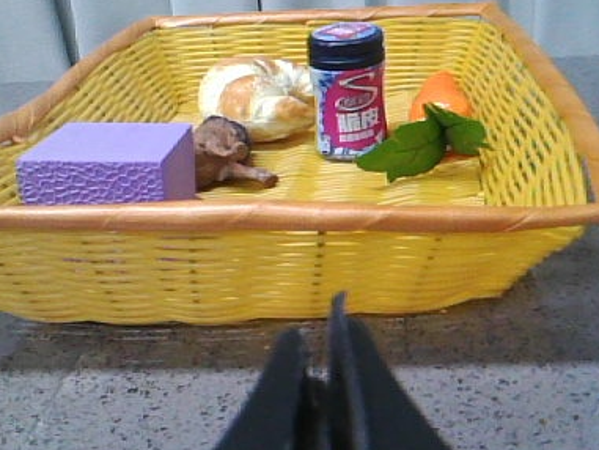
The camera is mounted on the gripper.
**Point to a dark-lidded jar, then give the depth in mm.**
(346, 90), 463 millimetres

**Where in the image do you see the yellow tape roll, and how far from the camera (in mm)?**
yellow tape roll not found

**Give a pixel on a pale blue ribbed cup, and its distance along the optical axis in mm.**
no pale blue ribbed cup in this image

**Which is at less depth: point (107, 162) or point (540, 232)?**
point (540, 232)

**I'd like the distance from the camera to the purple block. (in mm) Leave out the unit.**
312

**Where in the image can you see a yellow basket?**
(238, 254)

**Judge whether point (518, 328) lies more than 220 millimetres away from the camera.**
yes

